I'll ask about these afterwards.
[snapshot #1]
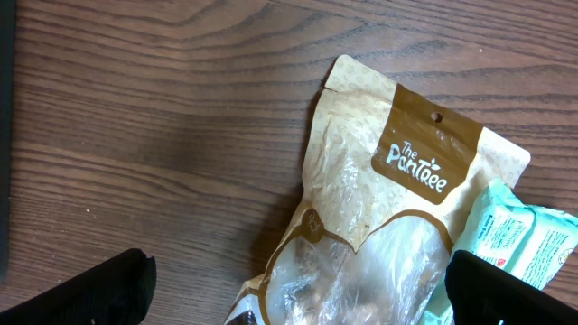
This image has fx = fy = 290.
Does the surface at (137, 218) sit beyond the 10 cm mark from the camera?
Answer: Yes.
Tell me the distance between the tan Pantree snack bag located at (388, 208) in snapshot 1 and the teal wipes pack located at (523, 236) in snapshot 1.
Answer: 8.5 cm.
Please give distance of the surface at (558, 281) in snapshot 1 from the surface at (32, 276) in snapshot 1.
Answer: 41.0 cm.
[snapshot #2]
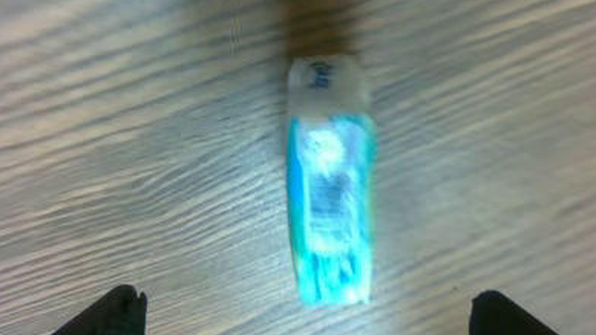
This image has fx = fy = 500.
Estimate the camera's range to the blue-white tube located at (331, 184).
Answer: 14.8 cm.
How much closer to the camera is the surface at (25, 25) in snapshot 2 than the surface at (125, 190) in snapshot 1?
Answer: 4.5 cm.
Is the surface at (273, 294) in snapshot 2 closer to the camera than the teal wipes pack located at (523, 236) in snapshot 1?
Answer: No.
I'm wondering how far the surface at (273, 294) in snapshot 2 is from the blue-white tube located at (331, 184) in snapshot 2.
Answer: 11.2 cm.
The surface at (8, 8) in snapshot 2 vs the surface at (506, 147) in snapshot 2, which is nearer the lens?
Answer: The surface at (8, 8) in snapshot 2.
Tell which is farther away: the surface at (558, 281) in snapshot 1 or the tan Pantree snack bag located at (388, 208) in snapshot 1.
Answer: The surface at (558, 281) in snapshot 1.
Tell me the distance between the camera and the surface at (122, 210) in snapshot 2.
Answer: 21.2 cm.
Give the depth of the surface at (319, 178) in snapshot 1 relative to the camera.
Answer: 18.0 cm.
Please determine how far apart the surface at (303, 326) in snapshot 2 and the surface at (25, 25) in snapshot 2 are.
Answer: 18.3 cm.
